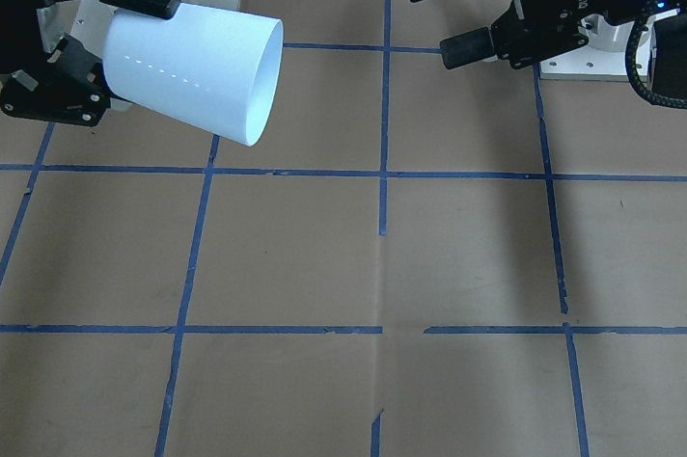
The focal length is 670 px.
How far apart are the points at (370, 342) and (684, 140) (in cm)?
57.4
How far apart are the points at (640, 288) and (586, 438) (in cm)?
22.0
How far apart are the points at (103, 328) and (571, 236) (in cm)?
61.9
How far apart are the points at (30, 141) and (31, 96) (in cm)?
65.1
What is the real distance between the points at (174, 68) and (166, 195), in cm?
62.2
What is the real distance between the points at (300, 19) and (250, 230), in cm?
40.2
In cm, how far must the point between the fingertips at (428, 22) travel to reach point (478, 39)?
5.1
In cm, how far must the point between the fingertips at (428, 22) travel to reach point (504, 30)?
6.6
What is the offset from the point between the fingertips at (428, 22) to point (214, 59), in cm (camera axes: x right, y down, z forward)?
-11.4, 4.7, -8.9
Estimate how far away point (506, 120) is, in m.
1.031
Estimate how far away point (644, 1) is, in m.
0.408
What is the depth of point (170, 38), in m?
0.362
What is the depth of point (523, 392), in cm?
82.1
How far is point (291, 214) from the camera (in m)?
0.930
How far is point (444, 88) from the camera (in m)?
1.050
